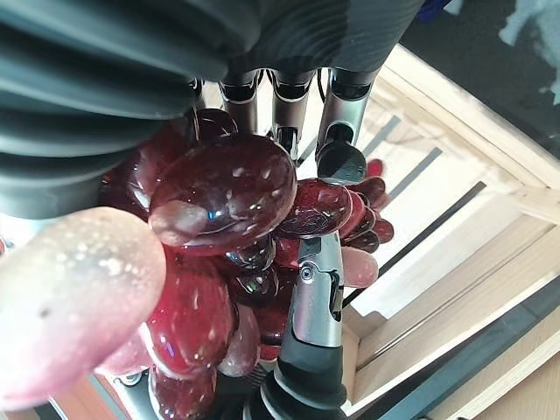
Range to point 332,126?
11.3 cm

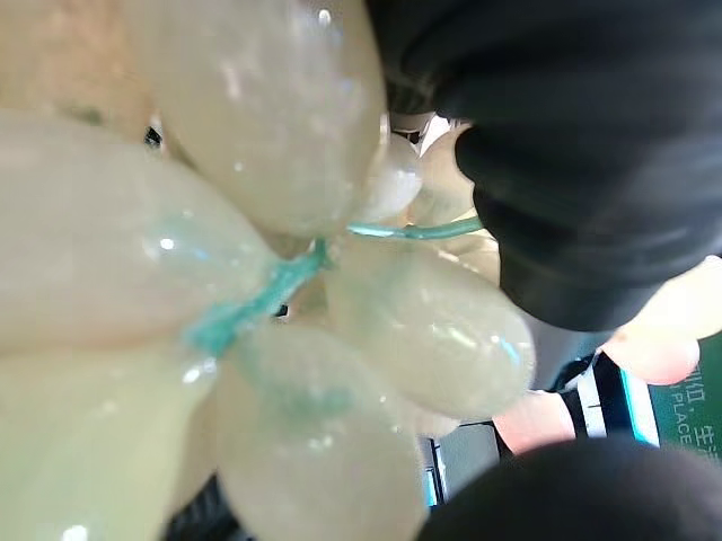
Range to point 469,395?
7.4 cm

